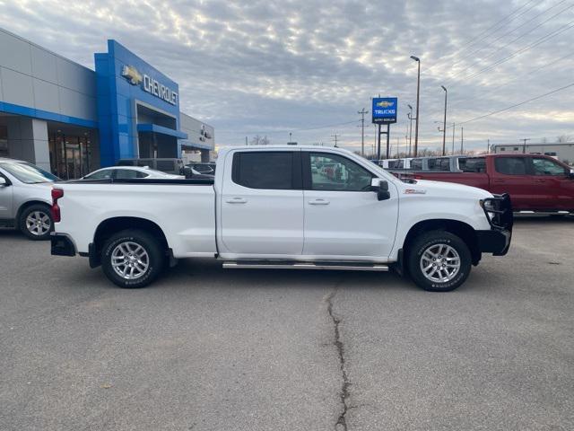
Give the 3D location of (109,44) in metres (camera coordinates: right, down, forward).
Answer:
(-10.27, -9.90, 24.52)

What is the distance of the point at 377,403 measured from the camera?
3115 millimetres

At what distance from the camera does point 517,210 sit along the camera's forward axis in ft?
38.3

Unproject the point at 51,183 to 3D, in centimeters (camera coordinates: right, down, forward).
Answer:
(-560, -76, 1006)

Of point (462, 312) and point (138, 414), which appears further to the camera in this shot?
point (462, 312)

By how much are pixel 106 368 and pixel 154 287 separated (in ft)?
7.62

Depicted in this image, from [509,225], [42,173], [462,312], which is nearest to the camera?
[462,312]

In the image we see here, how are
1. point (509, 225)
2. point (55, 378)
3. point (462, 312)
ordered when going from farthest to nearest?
point (509, 225)
point (462, 312)
point (55, 378)

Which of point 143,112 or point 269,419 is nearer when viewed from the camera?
point 269,419

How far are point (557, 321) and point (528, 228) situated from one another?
7.44m

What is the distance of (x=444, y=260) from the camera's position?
5.70 meters

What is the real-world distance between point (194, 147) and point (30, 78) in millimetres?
39588

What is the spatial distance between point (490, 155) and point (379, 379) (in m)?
10.2

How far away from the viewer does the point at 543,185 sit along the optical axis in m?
11.6

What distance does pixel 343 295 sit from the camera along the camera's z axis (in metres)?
5.57

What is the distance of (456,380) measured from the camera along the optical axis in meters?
3.44

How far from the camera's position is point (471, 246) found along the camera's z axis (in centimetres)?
601

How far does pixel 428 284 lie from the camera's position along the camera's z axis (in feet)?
18.7

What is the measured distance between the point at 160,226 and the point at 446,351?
3.83 metres

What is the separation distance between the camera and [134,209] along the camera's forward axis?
18.7ft

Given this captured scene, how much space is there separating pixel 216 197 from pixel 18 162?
7.32 metres

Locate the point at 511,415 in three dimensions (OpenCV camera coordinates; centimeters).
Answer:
(158, 140, 297)
